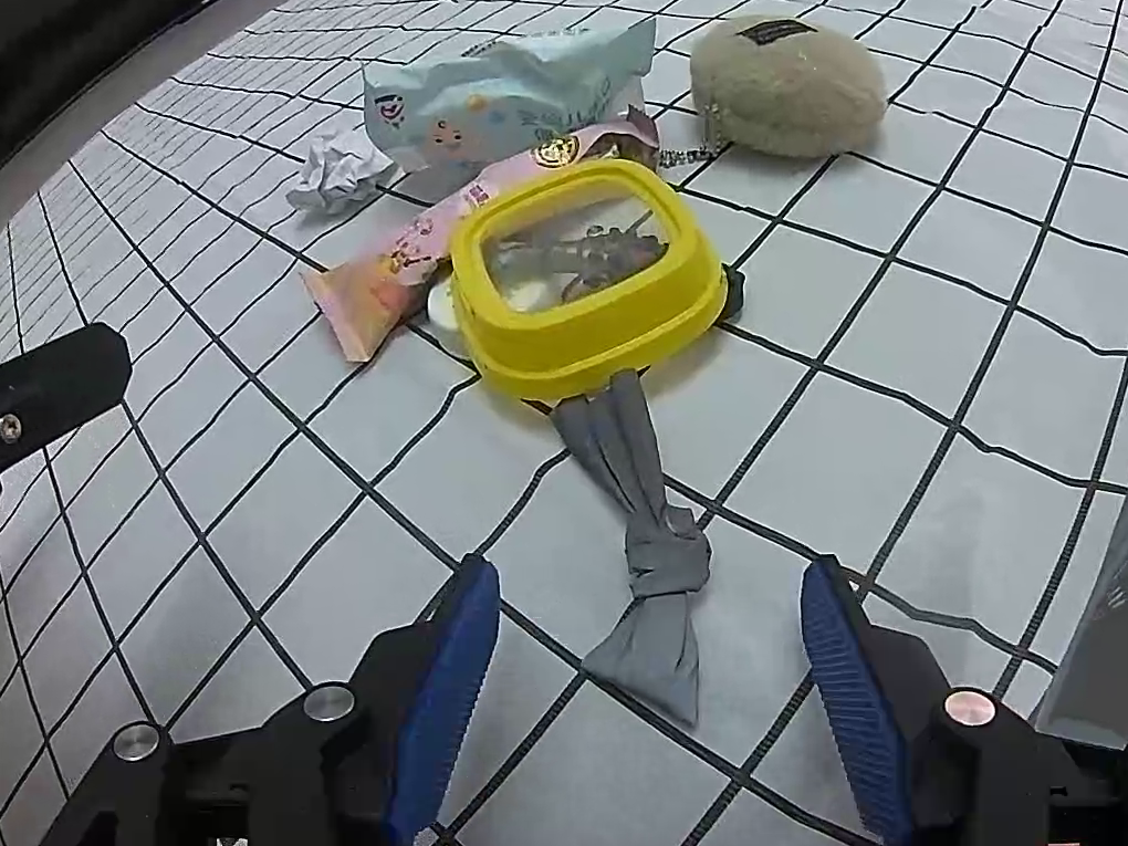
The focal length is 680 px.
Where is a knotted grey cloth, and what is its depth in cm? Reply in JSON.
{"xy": [648, 658], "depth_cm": 13.1}
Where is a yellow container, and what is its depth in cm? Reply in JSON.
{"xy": [587, 273], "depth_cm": 16.8}
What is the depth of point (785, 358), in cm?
17.3
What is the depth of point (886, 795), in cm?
6.9
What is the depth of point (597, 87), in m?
0.207
